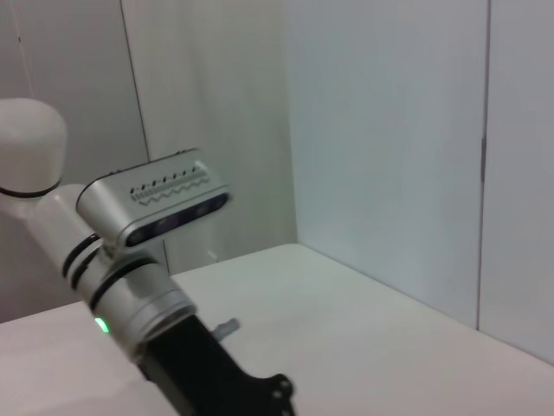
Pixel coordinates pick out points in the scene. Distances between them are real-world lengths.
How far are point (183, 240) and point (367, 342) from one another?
4.596 ft

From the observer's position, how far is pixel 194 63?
1.525m

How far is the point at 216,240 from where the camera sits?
1662 mm

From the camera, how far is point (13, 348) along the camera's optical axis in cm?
64.2

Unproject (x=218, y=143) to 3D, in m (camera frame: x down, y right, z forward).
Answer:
(-0.190, -0.184, 1.505)

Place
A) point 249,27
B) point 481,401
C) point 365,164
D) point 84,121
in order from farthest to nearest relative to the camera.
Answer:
1. point 84,121
2. point 249,27
3. point 365,164
4. point 481,401

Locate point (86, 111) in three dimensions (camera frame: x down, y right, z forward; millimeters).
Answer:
(-344, -685, 1851)

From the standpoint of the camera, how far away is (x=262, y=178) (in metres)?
1.335

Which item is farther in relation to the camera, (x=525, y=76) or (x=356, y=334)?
(x=356, y=334)

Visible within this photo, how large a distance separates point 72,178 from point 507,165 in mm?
1669

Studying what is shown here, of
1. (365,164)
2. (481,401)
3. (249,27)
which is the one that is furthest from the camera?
(249,27)

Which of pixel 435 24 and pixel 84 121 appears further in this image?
pixel 84 121

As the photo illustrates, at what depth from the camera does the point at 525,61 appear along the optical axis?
488mm

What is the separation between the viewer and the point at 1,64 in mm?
1679

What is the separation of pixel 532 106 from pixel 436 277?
239mm

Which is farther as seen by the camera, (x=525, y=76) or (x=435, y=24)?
(x=435, y=24)

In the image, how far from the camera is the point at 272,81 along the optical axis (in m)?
1.211

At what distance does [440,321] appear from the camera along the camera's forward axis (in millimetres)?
629

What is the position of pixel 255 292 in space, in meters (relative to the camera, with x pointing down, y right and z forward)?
(0.117, -0.038, 0.737)

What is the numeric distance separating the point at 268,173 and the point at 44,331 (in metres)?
0.724

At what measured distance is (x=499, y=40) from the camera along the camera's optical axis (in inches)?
19.97

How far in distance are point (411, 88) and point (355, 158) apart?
14.5cm

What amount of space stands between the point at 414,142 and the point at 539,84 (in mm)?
170
